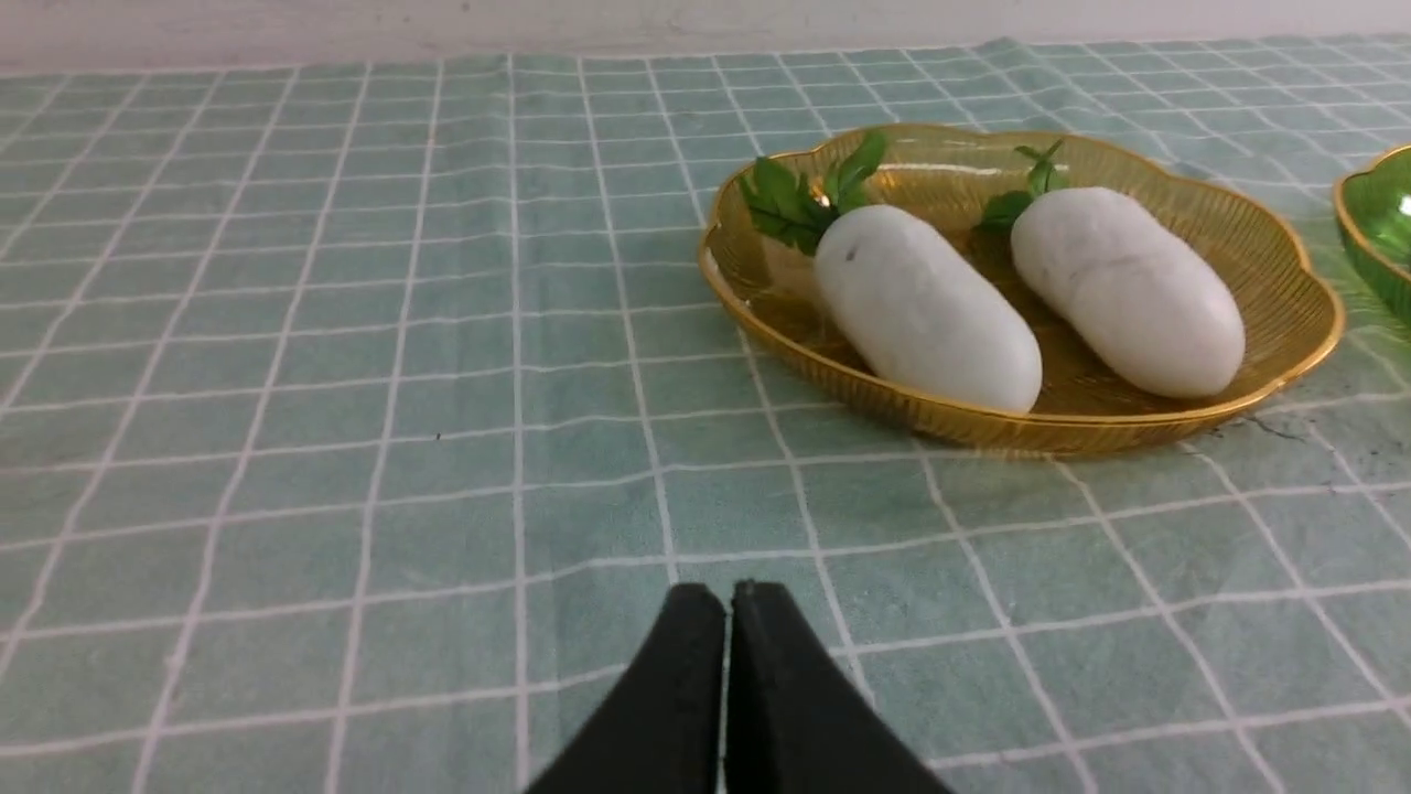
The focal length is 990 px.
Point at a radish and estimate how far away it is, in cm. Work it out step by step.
Position in the image: (928, 321)
Edges: (839, 326), (948, 242)
Size in the image = √((948 - 839)² + (326 - 242)²) = 138 px
Physical size ≈ 5.0 cm
Depth = focal length · physical size / size in the image = 990 · 5.0 / 138 = 35.9 cm
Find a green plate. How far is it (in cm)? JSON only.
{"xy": [1369, 191], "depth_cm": 46.0}
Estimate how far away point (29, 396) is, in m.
0.377
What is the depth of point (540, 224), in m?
0.494
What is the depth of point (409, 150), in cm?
56.6
